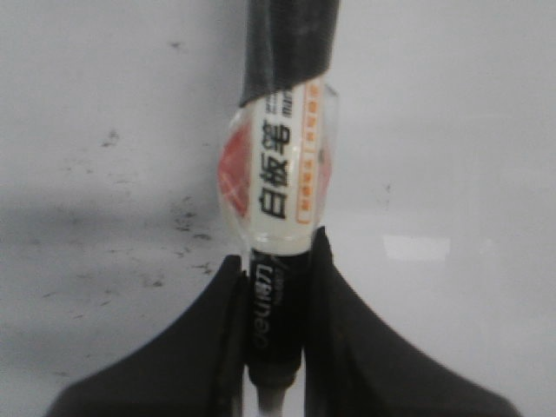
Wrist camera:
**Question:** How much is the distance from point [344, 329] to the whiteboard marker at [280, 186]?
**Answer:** 37 mm

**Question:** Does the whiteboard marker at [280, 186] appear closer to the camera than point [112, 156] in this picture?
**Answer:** yes

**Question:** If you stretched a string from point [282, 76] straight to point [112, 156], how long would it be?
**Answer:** 81 mm

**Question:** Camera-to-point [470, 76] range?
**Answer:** 137 mm

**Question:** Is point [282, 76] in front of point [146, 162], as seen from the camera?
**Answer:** yes

